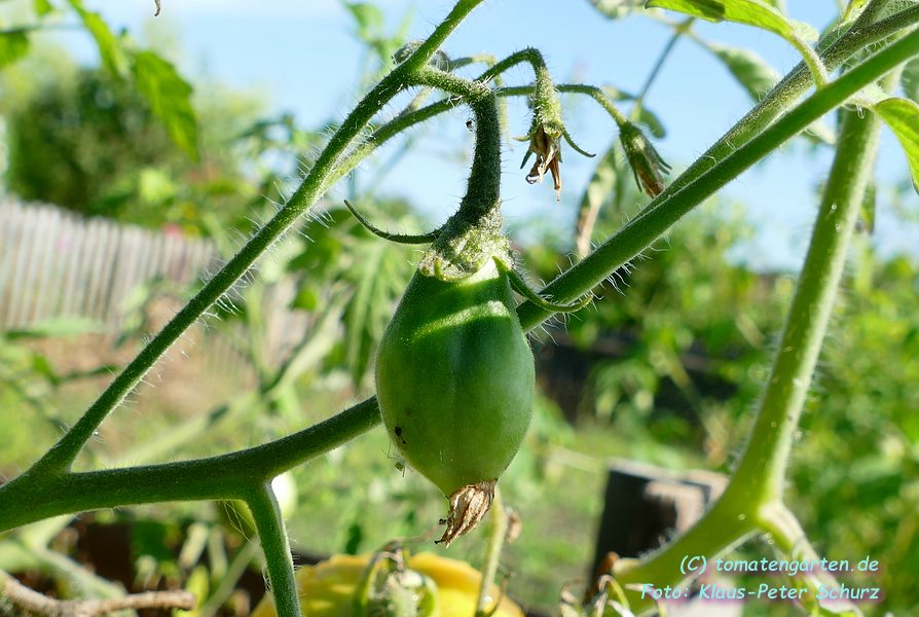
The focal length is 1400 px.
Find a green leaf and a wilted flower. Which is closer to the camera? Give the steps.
Green leaf: pixel (168, 99), depth ≈ 47.2 cm
Wilted flower: pixel (544, 156), depth ≈ 22.0 cm
Depths: 22.0 < 47.2
Answer: wilted flower
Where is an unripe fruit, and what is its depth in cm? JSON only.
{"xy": [456, 387], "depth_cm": 20.9}
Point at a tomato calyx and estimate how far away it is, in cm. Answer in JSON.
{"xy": [466, 245], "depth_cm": 22.0}
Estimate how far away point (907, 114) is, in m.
0.225
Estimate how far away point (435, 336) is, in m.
0.212
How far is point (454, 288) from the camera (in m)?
0.217
